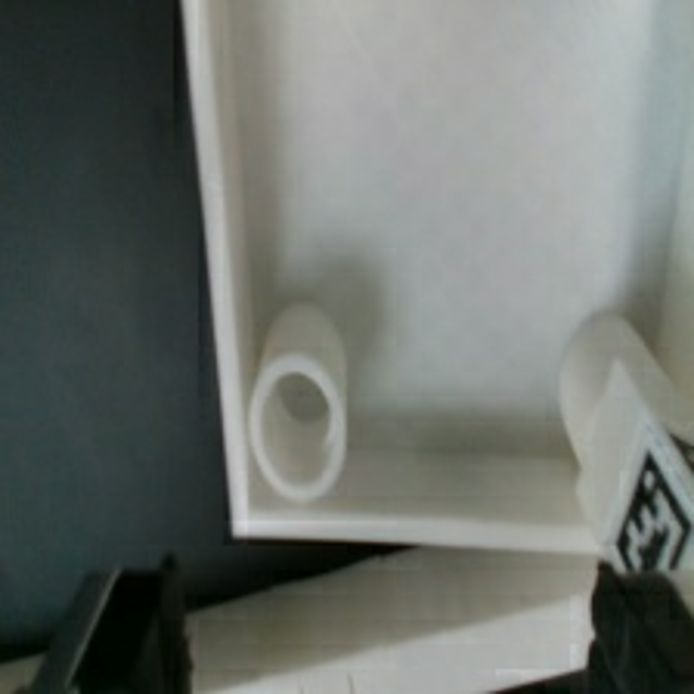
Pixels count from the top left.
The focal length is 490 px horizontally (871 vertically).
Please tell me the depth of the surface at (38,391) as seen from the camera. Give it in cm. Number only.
20.1

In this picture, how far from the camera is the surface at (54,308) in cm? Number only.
19.2

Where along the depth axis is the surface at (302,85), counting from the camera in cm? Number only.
17.0

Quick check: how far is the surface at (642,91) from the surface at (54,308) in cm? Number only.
22.2

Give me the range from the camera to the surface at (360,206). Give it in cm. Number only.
18.0

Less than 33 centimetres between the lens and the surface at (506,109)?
Yep

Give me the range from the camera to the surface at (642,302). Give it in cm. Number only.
18.6

